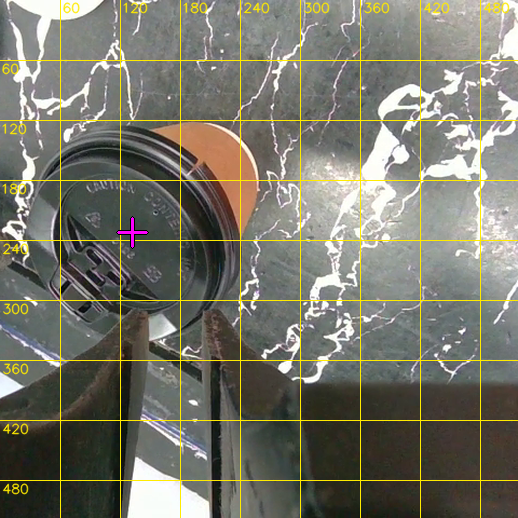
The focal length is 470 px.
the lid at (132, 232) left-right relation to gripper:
left
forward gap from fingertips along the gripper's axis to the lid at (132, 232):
40 millimetres
